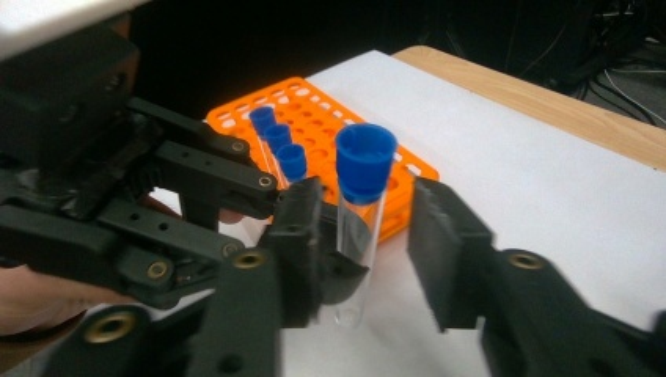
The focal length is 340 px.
Query: From the camera, how far is the spot at pixel [261, 18]? I need it in inches. Round it. Use a full sentence.
Result: The depth at the spot at pixel [261, 18] is 38 inches.
Query: am i right that the spot at pixel [611, 106] is further from camera than the spot at pixel [16, 252]
Result: Yes.
Query: Tell me whether the spot at pixel [322, 43] is closer to the camera than the spot at pixel [468, 58].
Result: Yes.
